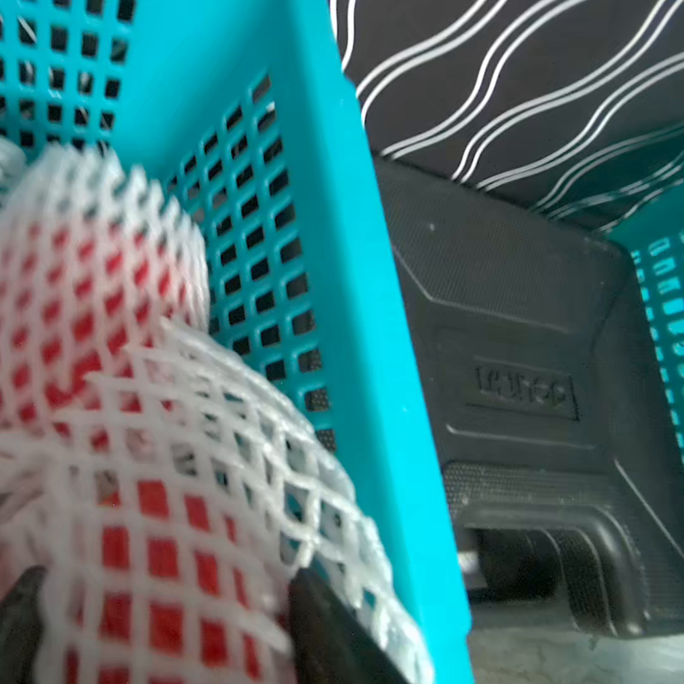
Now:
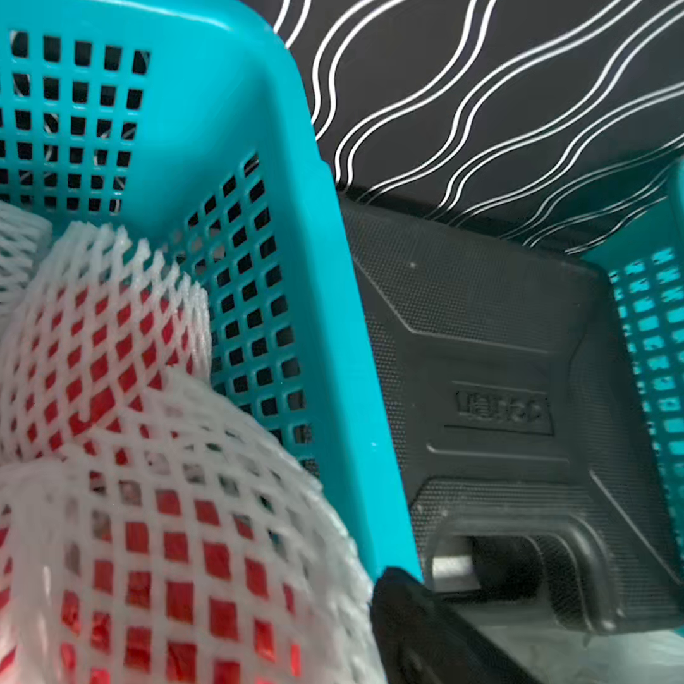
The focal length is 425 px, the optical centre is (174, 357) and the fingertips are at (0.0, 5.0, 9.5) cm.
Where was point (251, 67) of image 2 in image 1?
out of view
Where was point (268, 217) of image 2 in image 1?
[280, 147]
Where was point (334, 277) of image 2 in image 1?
[360, 214]
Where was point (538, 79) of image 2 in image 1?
[576, 22]
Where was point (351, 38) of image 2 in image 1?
out of view
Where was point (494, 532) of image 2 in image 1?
[512, 524]
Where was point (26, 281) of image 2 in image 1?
out of view
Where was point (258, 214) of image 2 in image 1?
[268, 146]
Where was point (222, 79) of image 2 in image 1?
out of view
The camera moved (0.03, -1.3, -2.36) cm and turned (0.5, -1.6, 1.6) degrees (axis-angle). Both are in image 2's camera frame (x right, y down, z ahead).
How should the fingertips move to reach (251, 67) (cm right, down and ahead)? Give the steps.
Match in image 1: out of view, so can't triangulate
Estimated depth ≈ 14.6 cm
Right of the camera ≈ 2.6 cm
Down from the camera ≈ -9.3 cm
From the fingertips = (right, down, depth) - fingertips = (2.6, -9.3, 14.6) - (0.0, 5.0, 9.5) = (2.6, -14.3, 5.1) cm
Between the fingers? no
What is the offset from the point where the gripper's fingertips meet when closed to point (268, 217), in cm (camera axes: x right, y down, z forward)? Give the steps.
Match in image 1: (280, 147)
Lens distortion: small
With the camera's turn undone = (280, 147) rotated by (-0.5, 1.6, -1.6) degrees = (286, 147)
Disparity in y = 147 - 217 = -70 px
Pixels from centre = 147 - 357 = -210 px
Depth = (focal length · move down - pixels from centre · move ahead) / disparity = (425 · (-1.3) - (-210) · (-2.36)) / (-70) = (-552.5 - 495.6) / (-70) = -1048.1 / (-70) = 15.0 cm
Right of the camera ≈ 3.3 cm
Down from the camera ≈ -4.6 cm
From the fingertips = (right, down, depth) - fingertips = (3.3, -4.6, 15.0) - (0.0, 5.0, 9.5) = (3.3, -9.6, 5.5) cm
Between the fingers? no
